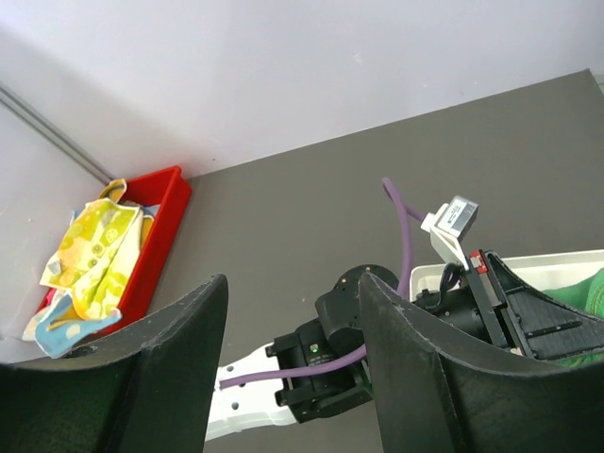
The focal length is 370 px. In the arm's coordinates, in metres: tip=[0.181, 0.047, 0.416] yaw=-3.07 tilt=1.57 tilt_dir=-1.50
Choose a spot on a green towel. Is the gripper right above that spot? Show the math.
Green towel: at (583, 296)
Where the gripper would land: (443, 448)
Gap right in the picture: about 0.165 m
Gap up in the picture: about 0.083 m
Picture right, in the arm's axes = (cos(yaw), sin(yaw)) = (cos(-3.07), sin(-3.07)) = (-0.997, -0.072)
Picture up, in the arm's axes = (-sin(yaw), cos(yaw)) = (0.072, -0.997)
Move = gap right * picture right + gap up * picture up = 0.165 * (-0.997, -0.072) + 0.083 * (0.072, -0.997) = (-0.159, -0.095) m
Target = tip + move = (0.181, 0.047) + (-0.159, -0.095) = (0.022, -0.048) m
Distance to move = sqrt((-0.159)^2 + (-0.095)^2) = 0.185 m
Lined up (within 0.02 m)? 0.185 >= 0.02, so no
